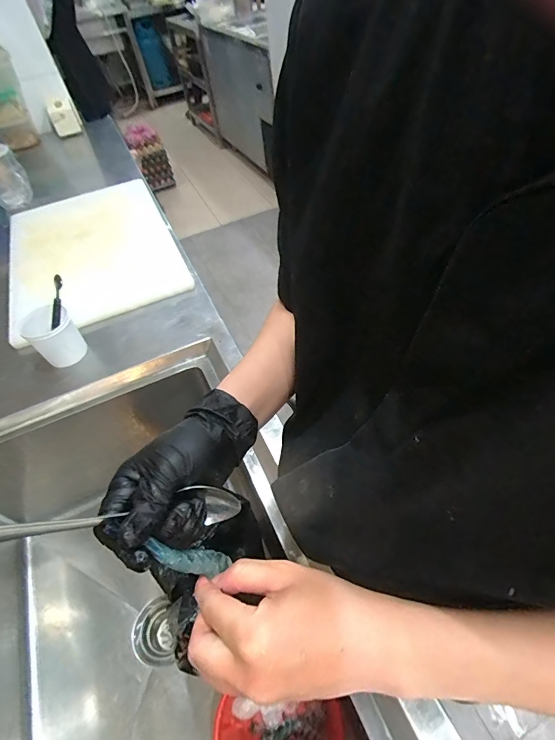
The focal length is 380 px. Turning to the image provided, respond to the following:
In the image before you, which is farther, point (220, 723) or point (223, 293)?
point (223, 293)

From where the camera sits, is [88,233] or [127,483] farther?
[88,233]

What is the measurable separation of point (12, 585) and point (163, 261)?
917mm

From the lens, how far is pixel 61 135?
1.664 metres

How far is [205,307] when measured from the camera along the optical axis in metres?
0.845

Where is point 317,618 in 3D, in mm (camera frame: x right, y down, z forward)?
(24, 149, 223)

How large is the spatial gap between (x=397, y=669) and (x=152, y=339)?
27.74 inches

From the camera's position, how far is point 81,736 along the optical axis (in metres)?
0.640

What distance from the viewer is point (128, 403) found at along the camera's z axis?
742mm

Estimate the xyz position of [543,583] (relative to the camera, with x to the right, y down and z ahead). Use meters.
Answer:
(0.140, 0.113, 0.197)

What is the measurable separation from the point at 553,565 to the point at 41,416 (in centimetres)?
75.3

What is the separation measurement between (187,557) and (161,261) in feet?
3.604

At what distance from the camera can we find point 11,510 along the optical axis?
30.79 inches

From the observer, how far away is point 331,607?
229 mm

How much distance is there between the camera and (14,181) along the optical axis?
122.3 centimetres

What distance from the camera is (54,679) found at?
67.4 cm

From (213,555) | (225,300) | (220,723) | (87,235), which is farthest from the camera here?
(225,300)

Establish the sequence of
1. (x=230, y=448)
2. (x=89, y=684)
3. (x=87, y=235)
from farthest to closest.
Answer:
(x=87, y=235) → (x=89, y=684) → (x=230, y=448)

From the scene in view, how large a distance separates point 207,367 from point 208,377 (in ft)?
0.063

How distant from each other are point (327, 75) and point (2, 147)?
4.556 ft

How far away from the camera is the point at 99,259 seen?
41.47 inches

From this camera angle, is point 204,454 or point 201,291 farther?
point 201,291

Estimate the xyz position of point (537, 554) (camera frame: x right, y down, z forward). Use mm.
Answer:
(135, 96, 193)
